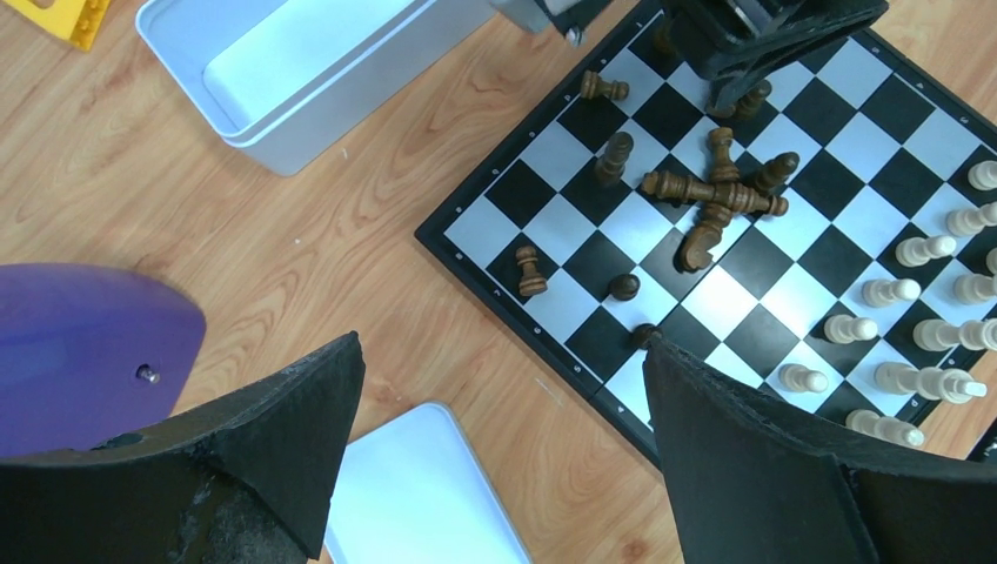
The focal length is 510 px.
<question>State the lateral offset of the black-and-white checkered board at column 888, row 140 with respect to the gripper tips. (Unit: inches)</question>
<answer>9 inches to the right.</answer>
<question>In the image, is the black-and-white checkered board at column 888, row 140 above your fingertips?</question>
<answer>Yes.</answer>
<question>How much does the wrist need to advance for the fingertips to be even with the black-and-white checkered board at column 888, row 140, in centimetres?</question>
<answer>17 centimetres.</answer>
